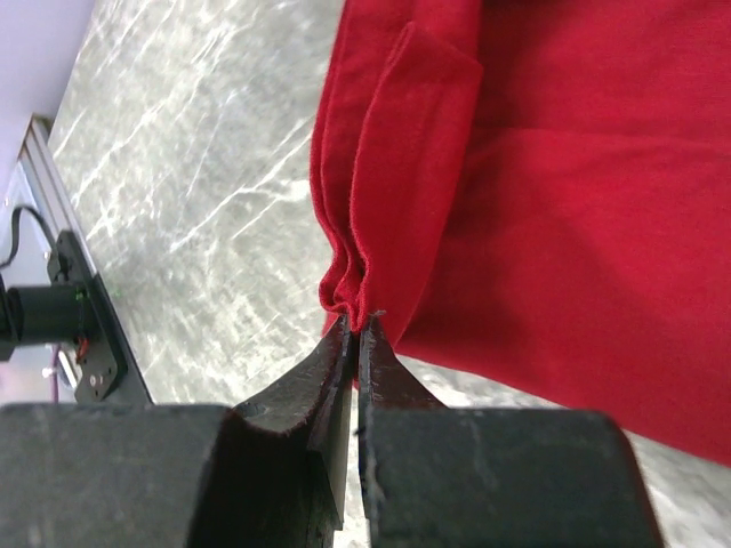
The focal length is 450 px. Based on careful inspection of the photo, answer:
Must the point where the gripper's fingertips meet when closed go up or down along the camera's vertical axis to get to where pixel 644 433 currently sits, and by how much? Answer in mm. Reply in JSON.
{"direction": "down", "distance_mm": 46}

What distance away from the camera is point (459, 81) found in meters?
0.177

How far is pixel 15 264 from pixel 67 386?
24.6 cm

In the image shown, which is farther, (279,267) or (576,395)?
(279,267)

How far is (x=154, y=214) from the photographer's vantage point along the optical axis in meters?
0.412

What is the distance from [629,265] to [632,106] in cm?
6.4

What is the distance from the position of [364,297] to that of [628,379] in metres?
0.118

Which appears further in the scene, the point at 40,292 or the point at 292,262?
the point at 40,292

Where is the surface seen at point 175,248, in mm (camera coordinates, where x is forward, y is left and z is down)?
(390, 174, -20)

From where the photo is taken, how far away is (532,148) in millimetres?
202

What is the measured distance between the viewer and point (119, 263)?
453 millimetres

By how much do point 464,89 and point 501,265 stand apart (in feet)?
0.265

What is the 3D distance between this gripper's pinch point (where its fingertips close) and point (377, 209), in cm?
4.3

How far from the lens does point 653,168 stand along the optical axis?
174 mm

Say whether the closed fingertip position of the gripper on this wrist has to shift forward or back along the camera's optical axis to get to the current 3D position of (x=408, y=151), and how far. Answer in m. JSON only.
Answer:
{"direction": "forward", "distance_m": 0.024}

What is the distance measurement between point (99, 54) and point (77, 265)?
231 millimetres

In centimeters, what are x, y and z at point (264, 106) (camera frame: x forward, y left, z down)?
(32.2, 7.9, -11.9)

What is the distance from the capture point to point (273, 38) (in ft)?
1.040

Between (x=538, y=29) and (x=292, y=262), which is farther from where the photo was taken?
(x=292, y=262)

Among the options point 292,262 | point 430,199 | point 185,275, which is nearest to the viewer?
point 430,199

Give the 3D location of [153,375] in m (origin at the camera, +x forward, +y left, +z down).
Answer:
(0.413, 0.205, 0.096)

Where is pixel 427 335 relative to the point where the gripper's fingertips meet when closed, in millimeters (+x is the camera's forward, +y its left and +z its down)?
(81, -33, 14)

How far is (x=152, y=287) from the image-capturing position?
1.360ft

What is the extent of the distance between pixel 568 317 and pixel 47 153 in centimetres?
64.7

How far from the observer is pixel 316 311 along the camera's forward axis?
11.49 inches

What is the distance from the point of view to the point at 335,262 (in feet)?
0.499

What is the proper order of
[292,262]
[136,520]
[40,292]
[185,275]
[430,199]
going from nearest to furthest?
[136,520]
[430,199]
[292,262]
[185,275]
[40,292]
